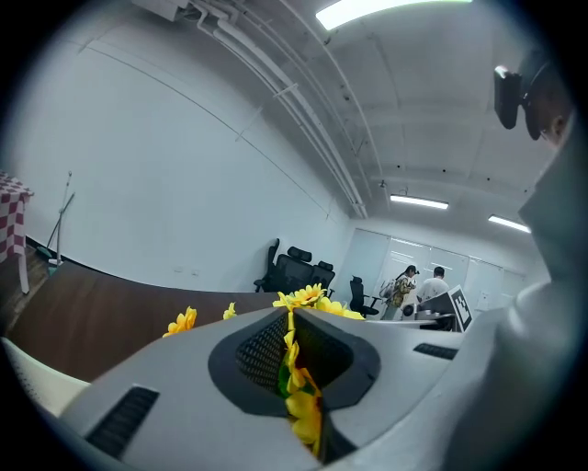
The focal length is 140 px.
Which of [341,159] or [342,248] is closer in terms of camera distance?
[341,159]

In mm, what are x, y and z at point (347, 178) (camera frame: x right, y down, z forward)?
(1000, -1037, 2354)

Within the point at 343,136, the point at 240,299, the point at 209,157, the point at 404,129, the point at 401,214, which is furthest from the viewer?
the point at 401,214

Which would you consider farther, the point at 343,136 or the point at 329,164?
the point at 343,136

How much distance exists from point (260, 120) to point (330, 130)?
1.466 metres

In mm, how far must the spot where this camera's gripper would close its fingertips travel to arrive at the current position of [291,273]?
1670

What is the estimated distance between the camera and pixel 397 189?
3022 mm

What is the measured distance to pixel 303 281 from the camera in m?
1.687

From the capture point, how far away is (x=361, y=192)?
3735mm

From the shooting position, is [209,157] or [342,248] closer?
[209,157]

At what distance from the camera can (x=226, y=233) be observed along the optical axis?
161.3cm

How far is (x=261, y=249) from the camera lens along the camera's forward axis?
203.1 centimetres

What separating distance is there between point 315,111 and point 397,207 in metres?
3.169

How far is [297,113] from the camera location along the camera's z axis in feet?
4.647

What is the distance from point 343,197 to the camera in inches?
136.24

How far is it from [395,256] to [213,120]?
171.05 inches

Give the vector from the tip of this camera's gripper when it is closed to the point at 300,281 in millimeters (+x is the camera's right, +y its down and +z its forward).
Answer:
(86, 537, 1577)

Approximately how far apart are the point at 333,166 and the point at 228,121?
5.516ft

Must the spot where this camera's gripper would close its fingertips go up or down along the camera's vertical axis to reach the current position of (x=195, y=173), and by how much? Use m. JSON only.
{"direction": "up", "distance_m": 0.701}

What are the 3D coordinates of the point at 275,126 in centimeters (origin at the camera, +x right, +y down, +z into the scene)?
(-26.2, -155.9, 168.0)

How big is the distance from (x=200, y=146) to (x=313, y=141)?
1.506 meters

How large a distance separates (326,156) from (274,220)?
51.96 inches

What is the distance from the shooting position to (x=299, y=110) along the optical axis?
1.405 m

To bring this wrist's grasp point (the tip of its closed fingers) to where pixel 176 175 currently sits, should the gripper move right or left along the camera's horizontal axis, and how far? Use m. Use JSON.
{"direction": "left", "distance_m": 1.175}

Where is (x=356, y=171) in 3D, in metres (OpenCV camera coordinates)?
(1.599, -1.627, 3.186)

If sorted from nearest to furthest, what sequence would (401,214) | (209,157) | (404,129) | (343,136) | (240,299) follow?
(240,299)
(209,157)
(404,129)
(343,136)
(401,214)

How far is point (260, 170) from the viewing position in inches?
68.09
